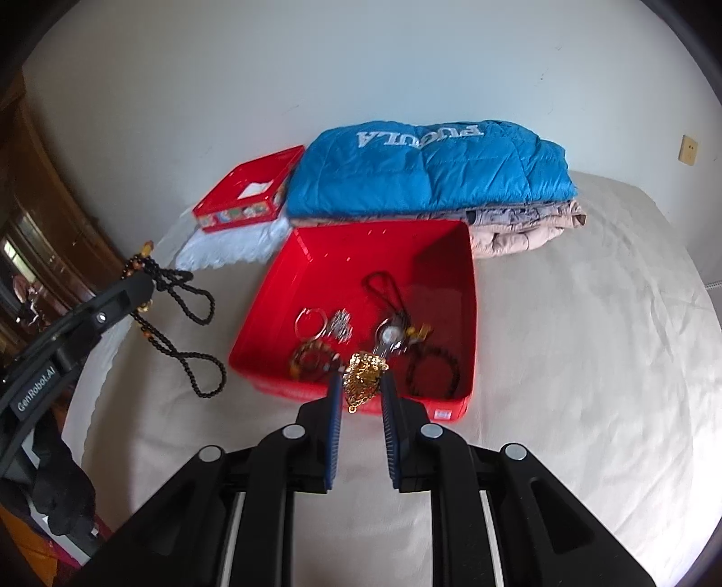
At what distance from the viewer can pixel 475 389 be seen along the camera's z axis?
0.27 meters

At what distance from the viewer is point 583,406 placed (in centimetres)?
21.5

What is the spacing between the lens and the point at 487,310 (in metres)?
0.32

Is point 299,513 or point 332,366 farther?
point 332,366

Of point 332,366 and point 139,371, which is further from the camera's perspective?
point 139,371

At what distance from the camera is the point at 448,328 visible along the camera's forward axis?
31.6cm

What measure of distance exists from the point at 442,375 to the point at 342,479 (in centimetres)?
15.4

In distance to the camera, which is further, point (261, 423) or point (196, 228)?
point (196, 228)

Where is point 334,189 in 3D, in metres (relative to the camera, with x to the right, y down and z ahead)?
(-0.043, -0.186, 0.408)

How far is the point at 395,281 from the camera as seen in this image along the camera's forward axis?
38.0cm

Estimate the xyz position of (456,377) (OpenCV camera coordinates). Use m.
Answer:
(0.102, 0.074, 0.278)

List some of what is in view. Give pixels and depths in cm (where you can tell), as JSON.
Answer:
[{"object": "bed sheet", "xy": [587, 361], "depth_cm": 24.1}, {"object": "necklace", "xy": [190, 298]}, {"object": "dark cord", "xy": [384, 289]}, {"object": "red box", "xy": [465, 289]}, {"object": "silver ring", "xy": [312, 321]}]

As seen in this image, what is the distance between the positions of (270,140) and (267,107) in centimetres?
9.6

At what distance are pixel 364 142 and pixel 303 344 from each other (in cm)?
35.5

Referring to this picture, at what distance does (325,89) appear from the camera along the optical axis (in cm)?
48.5

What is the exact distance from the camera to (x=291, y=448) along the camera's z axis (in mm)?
70

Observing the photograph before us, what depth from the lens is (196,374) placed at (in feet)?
1.18

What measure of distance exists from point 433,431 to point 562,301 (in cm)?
33.0
